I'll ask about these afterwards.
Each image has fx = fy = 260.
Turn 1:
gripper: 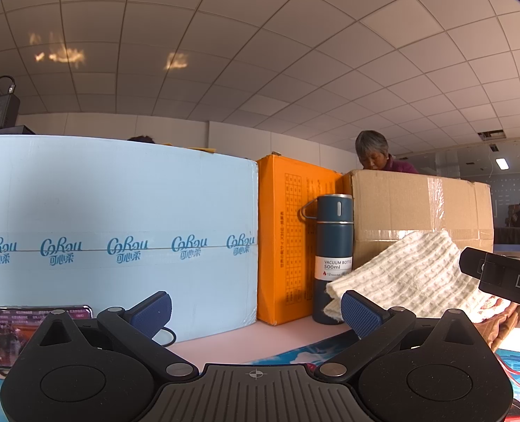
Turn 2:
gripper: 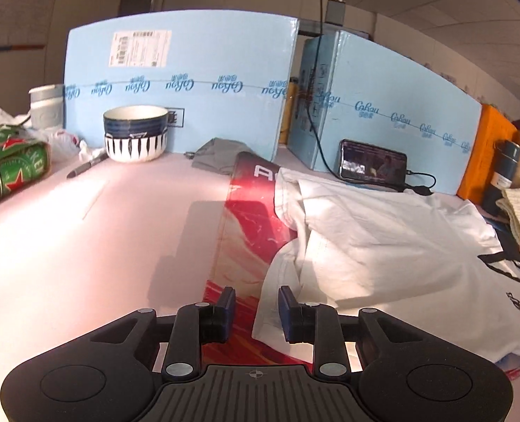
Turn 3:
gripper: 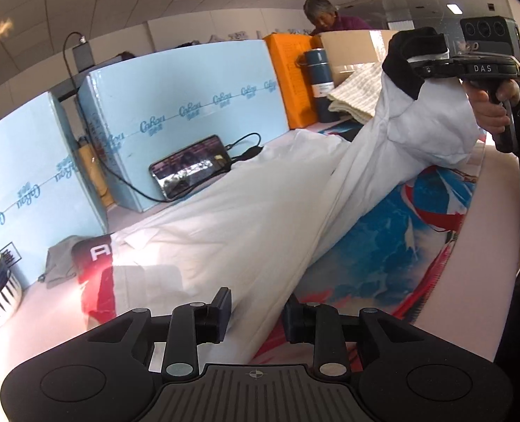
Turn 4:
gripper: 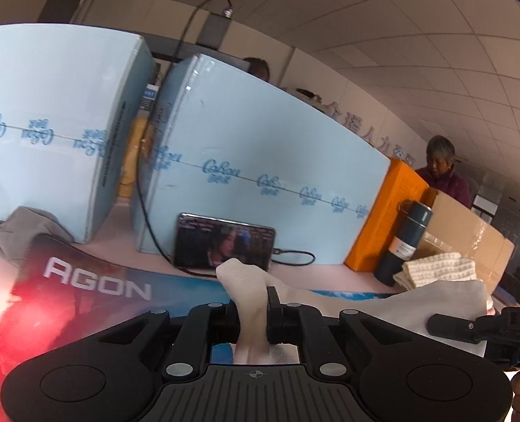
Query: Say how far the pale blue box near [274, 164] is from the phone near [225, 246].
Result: 14 cm
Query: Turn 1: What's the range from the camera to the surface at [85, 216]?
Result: 26 cm
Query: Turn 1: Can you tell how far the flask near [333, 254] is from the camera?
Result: 41 cm
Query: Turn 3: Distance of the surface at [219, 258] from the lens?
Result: 24 cm
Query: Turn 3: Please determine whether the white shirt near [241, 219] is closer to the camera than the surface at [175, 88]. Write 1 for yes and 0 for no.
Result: 1
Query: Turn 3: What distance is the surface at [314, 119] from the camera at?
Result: 74 cm
